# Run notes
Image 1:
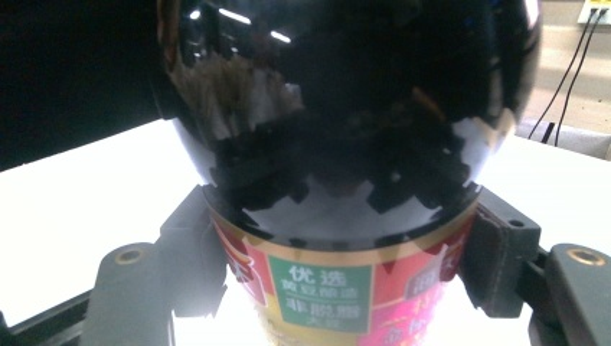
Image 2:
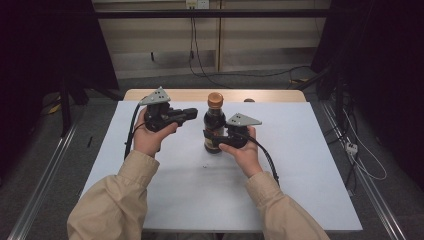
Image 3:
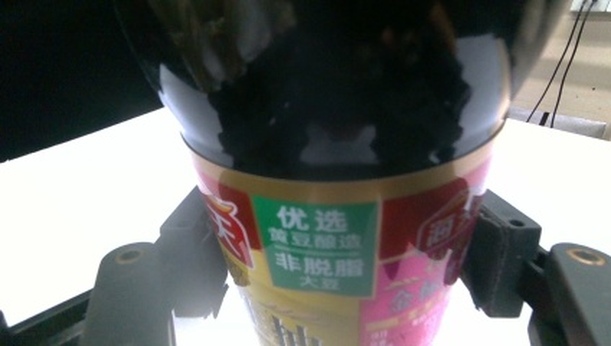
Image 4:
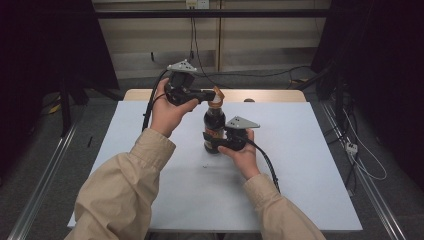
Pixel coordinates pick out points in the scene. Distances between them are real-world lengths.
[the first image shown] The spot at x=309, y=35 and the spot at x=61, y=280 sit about 255 mm from each other.
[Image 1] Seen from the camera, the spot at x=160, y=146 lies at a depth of 365 mm.
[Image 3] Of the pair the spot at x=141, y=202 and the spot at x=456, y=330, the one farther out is the spot at x=141, y=202.
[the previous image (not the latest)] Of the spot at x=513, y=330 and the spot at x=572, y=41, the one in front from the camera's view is the spot at x=513, y=330.
